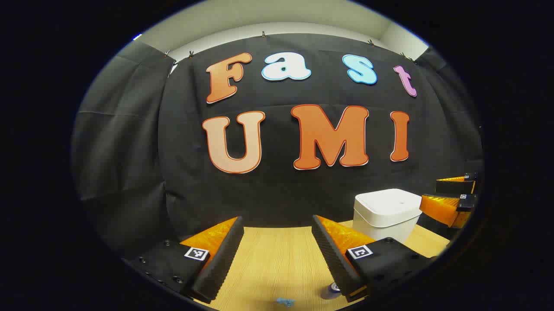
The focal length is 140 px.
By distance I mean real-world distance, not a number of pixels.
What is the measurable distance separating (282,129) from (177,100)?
34.7 centimetres

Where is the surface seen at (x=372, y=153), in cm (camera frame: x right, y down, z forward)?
(23.7, -1.6, 28.8)

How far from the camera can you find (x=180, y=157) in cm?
32.9

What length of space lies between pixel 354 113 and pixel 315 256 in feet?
1.27

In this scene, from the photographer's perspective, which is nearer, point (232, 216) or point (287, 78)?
point (287, 78)

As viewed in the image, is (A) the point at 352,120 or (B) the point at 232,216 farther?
(B) the point at 232,216

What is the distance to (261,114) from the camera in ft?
1.00

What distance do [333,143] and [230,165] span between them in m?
0.26

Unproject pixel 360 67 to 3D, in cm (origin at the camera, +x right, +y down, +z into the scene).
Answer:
(23.0, -28.8, 25.0)

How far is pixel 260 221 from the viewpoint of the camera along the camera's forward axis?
1.193 feet

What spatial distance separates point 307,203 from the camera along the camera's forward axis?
335 millimetres

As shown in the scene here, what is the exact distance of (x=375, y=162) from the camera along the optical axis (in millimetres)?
291

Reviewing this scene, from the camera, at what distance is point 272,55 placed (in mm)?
274

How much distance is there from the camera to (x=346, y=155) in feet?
0.97

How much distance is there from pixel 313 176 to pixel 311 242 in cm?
19.7

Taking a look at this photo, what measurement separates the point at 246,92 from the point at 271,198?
0.31 metres

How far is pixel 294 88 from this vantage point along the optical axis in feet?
0.94

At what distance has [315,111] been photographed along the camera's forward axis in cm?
28.9

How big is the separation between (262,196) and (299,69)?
383mm

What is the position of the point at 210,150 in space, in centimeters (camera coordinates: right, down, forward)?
(-17.9, -2.5, 34.1)

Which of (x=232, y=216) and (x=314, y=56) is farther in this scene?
(x=232, y=216)
